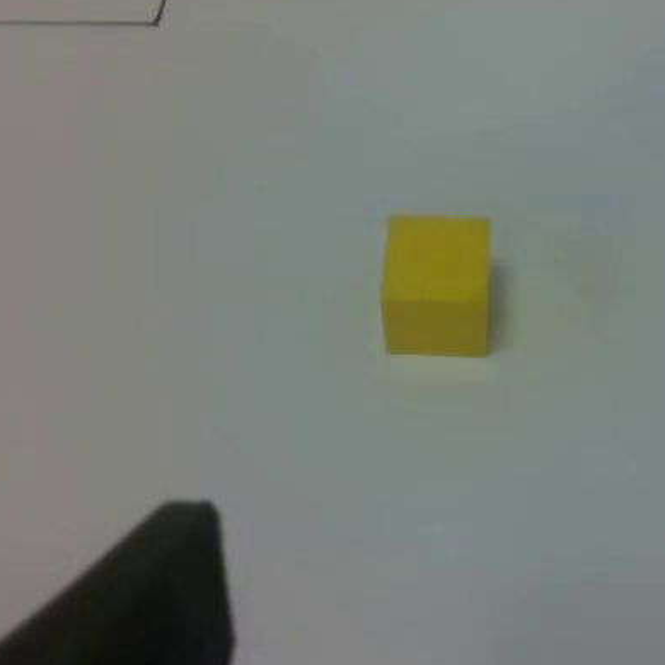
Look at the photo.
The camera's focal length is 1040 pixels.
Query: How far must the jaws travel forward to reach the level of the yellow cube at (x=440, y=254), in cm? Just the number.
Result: 26.5
